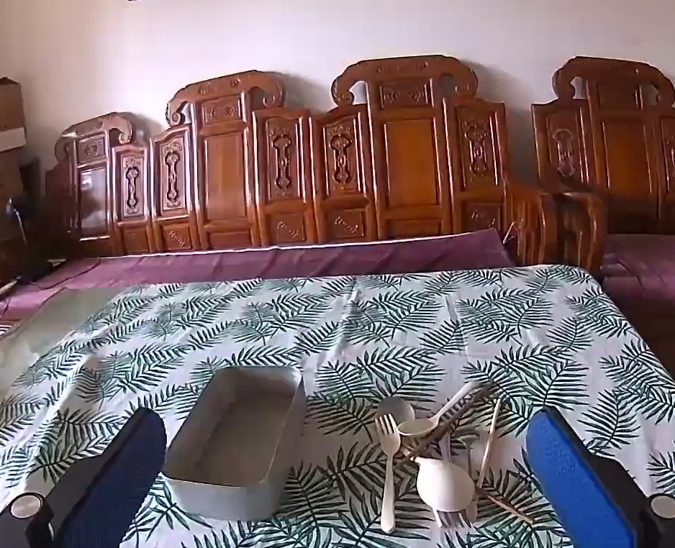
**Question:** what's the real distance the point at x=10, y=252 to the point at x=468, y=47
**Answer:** Estimated: 210 cm.

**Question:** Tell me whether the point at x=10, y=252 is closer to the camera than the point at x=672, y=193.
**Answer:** no

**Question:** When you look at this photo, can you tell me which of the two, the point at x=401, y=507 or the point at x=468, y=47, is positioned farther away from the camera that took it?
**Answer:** The point at x=468, y=47 is more distant.

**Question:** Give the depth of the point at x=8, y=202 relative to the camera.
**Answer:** Roughly 158 cm.

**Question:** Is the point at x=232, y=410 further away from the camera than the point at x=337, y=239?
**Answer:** no

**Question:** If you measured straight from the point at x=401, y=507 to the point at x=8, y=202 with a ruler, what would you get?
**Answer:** It comes to 202 cm.

